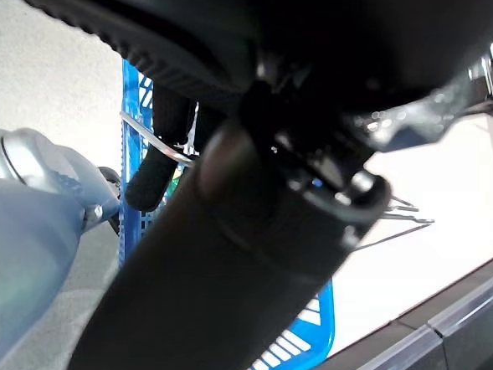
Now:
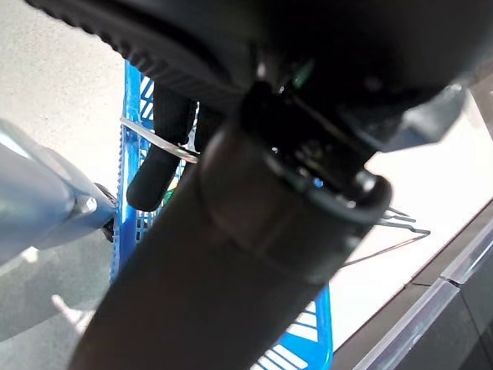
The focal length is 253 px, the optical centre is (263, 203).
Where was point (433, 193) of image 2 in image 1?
[442, 235]
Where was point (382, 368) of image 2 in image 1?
out of view
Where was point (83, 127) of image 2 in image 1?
[108, 107]
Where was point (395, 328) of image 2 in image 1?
[369, 364]
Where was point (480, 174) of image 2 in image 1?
out of view
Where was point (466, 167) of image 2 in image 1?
[483, 215]
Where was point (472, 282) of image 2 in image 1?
[457, 336]
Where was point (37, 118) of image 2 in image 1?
[66, 90]
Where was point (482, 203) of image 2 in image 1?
[490, 255]
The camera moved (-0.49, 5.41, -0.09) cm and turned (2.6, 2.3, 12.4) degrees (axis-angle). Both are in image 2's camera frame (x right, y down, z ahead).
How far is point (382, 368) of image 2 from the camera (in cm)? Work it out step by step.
In image 1: out of view, so can't triangulate
Depth by eye ≈ 51.5 cm
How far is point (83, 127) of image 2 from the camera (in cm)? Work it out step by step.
In image 1: (108, 107)
Lens distortion: small
Corrected for the turn = (108, 107) rotated by (-2.6, -2.3, -12.4) degrees = (80, 154)
Shift in y = 154 - 127 = 27 px
Pixels from centre = 154 - 203 = -49 px
Depth = (focal length × move down - pixels from centre × move ahead) / shift = (253 × 5.41 - (-49) × (-0.09)) / 27 = (1368.73 - 4.41) / 27 = 1364.32 / 27 = 50.5 cm
